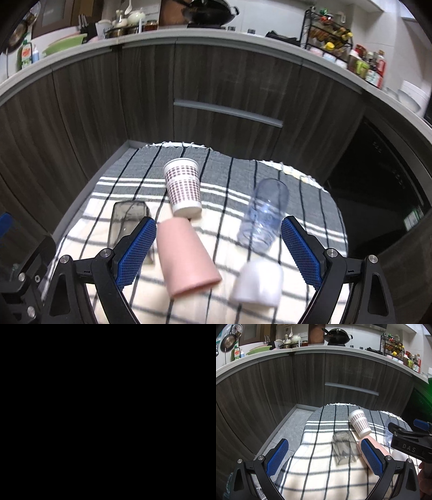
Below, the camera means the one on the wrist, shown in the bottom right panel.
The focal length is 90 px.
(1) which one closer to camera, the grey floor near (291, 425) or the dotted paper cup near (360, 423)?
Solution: The dotted paper cup
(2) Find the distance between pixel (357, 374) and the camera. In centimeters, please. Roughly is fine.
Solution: ~75 centimeters
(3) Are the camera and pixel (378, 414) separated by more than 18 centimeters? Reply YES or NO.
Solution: YES
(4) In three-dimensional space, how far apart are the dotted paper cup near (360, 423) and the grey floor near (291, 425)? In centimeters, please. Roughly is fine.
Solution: ~87 centimeters
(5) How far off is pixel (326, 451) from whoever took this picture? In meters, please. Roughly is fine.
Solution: ~0.26 meters
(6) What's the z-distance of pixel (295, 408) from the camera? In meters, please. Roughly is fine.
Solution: ~1.18 meters
